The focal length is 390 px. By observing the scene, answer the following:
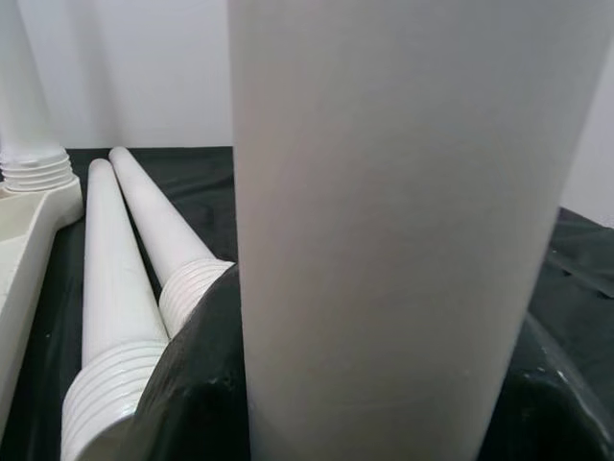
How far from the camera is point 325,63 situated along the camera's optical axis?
1.78 inches

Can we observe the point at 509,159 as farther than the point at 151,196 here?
No

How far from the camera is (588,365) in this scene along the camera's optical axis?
0.262 metres

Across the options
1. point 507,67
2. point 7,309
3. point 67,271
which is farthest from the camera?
point 67,271

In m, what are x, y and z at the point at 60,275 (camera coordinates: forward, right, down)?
(0.299, -0.194, 0.038)

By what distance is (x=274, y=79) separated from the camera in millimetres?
49

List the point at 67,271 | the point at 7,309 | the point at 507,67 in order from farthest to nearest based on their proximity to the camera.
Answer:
1. the point at 67,271
2. the point at 7,309
3. the point at 507,67

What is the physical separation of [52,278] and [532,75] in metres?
0.341

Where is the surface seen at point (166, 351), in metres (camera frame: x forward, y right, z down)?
(0.065, -0.024, 0.021)

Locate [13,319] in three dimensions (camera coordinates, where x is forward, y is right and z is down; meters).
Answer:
(0.205, -0.158, 0.050)

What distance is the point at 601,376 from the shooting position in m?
0.253

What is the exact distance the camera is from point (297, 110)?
0.048m

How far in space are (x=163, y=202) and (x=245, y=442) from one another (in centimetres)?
31.1

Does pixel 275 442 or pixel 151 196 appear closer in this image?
pixel 275 442

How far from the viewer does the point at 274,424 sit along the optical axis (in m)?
0.057

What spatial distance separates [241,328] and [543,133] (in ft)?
0.170

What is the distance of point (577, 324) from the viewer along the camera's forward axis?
310 mm

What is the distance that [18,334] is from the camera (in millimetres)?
207

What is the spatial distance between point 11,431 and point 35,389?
0.028 meters

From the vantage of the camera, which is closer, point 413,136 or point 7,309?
point 413,136

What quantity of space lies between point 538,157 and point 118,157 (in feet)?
1.637

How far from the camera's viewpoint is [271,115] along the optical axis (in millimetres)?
51
